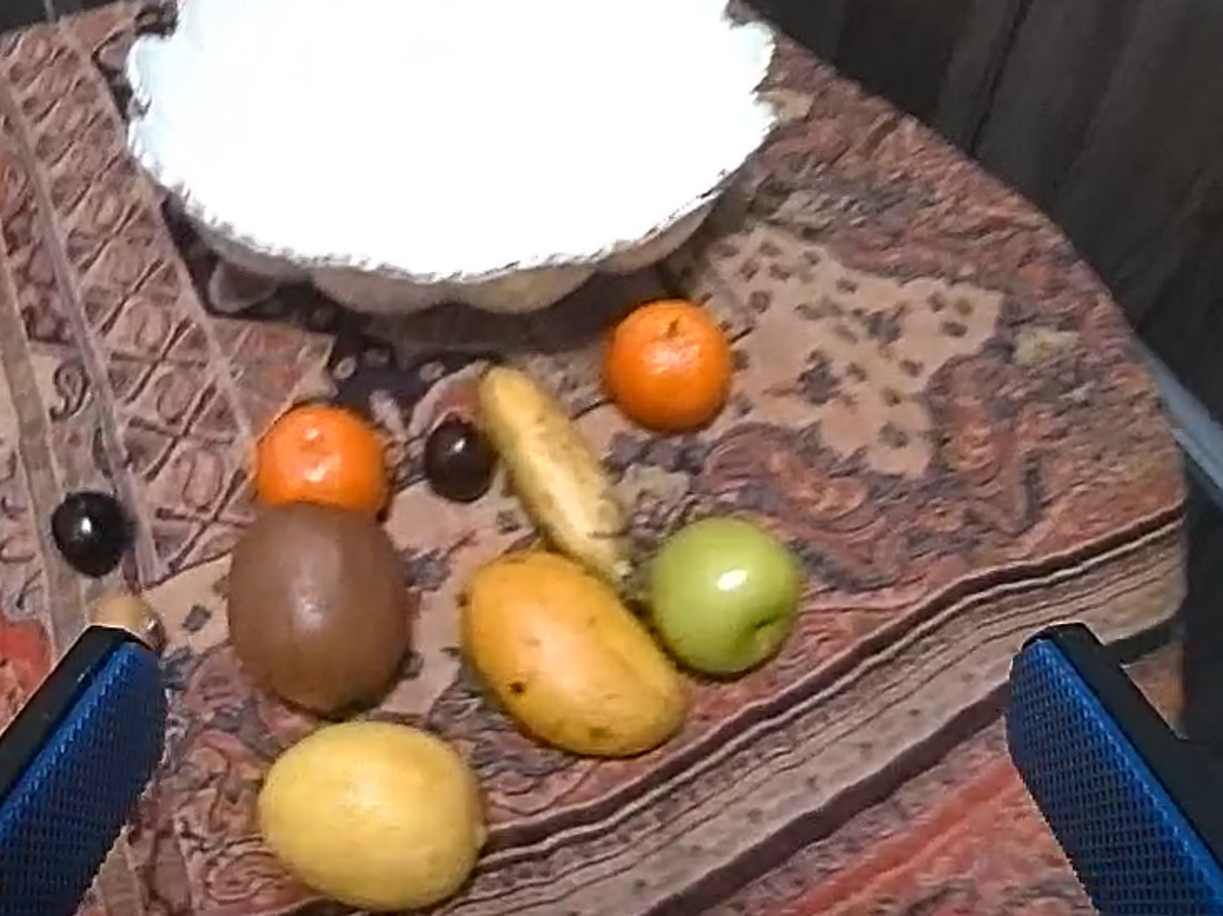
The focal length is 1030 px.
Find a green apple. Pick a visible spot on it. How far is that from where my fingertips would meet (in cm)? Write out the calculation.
Where the fingertips would meet: pixel (593, 616), depth ≈ 12.9 cm
Green apple: pixel (724, 594), depth ≈ 30.2 cm
Forward = object depth − fingertip depth = 30.2 − 12.9 = 17.3 cm
Right of the fingertips ≈ 4.1 cm
Down from the fingertips ≈ 4.3 cm
Straight-line distance = √(forward² + right² + down²) = √(17.3² + 4.1² + 4.3²) = 18.3 cm
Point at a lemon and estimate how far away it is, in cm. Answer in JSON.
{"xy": [371, 810], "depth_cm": 24.3}
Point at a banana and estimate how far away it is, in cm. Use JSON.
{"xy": [551, 469], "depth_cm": 34.5}
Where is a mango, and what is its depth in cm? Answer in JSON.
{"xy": [569, 654], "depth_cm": 29.2}
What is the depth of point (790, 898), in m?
0.270
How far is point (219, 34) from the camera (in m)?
0.467
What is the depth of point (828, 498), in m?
0.370
